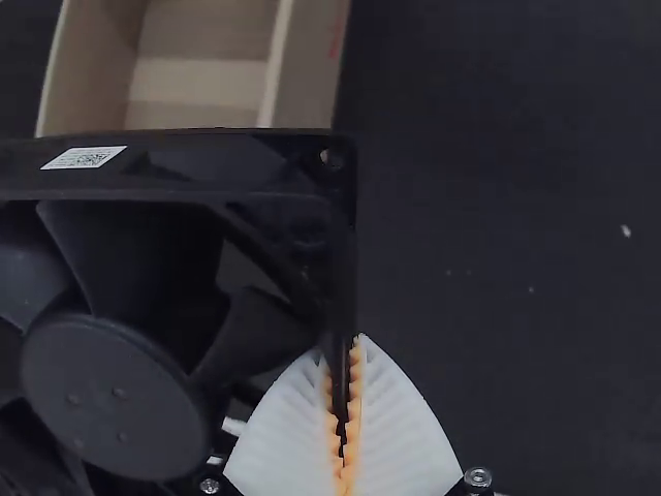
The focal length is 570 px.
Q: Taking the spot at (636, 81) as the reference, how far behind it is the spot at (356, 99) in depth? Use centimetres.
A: 5.7 cm behind.
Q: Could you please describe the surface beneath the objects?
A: It is a dark, nearly black surface with a few small light specks.
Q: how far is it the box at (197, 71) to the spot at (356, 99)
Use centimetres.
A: Close to 12.0 cm.
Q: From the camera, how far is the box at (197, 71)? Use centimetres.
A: The depth is 37.4 cm.
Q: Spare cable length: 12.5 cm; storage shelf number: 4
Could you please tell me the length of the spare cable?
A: 12.5 cm
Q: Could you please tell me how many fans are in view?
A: There is one fan in view.
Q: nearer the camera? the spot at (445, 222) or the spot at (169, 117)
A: The spot at (445, 222) is closer.
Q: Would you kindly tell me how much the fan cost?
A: I'm afraid the photo can't tell me what the fan cost.
